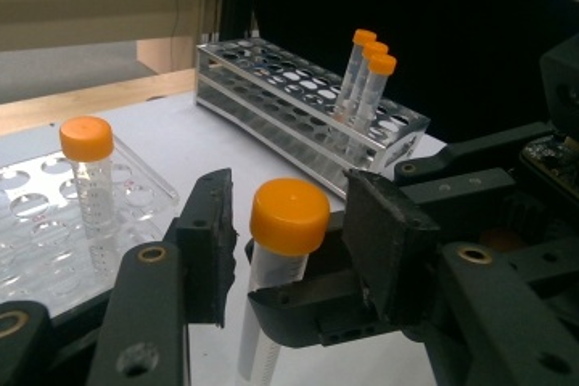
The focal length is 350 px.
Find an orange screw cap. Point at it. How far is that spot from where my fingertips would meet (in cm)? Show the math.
Where the fingertips would meet: pixel (284, 199), depth ≈ 11.2 cm
Orange screw cap: pixel (290, 206), depth ≈ 9.3 cm
Forward = object depth - fingertip depth = 9.3 - 11.2 = -1.9 cm
Right of the fingertips ≈ 0.0 cm
Down from the fingertips ≈ 0.2 cm
Distance = sqrt(forward^2 + right^2 + down^2) = sqrt((-1.9)^2 + 0.0^2 + 0.2^2) = 1.9 cm
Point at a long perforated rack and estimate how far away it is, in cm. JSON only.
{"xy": [254, 76], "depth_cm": 35.7}
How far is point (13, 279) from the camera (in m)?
0.151
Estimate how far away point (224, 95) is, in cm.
41.0
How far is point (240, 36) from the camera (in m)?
1.480
